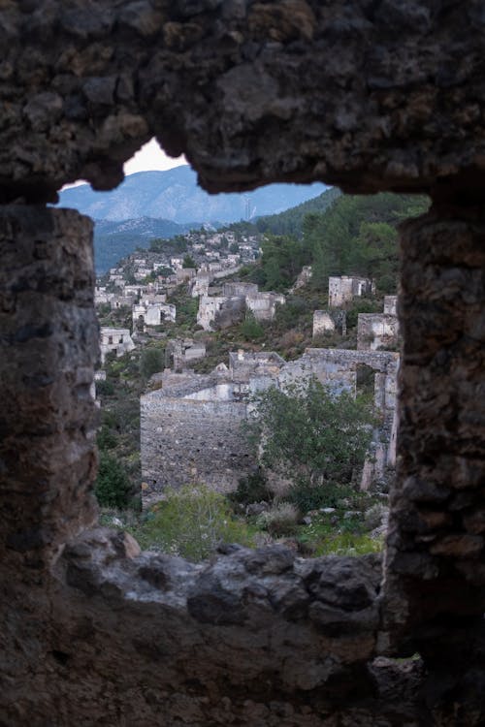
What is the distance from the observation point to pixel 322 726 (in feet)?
9.43

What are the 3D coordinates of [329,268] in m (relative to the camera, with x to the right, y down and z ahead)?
(4.14, -4.56, 30.42)

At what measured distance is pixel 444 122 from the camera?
2287 mm

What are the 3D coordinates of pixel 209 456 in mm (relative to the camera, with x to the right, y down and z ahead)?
(-678, 1877, 12922)

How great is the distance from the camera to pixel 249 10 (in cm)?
243

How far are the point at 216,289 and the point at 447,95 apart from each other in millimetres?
44550

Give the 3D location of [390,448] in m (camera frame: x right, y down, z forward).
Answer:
(2.80, 1.61, 12.06)

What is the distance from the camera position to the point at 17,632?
3.24 metres

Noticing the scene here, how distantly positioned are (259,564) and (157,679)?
0.74 meters

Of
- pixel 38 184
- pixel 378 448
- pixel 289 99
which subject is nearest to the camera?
pixel 289 99

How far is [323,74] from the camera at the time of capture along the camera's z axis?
7.75 feet

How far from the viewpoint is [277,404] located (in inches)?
472

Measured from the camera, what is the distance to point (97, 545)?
312 cm

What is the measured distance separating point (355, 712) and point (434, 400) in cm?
146

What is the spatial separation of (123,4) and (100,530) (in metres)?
2.41

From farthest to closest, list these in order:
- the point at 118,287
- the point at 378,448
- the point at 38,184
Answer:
the point at 118,287
the point at 378,448
the point at 38,184

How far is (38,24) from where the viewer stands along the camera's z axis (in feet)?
8.65

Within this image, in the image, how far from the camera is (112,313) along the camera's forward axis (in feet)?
161

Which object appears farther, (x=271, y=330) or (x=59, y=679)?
(x=271, y=330)

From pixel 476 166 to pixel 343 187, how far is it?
1.78 ft

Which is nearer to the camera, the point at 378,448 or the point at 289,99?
the point at 289,99

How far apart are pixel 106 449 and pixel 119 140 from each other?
56.2 feet

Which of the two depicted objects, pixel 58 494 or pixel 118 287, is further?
pixel 118 287
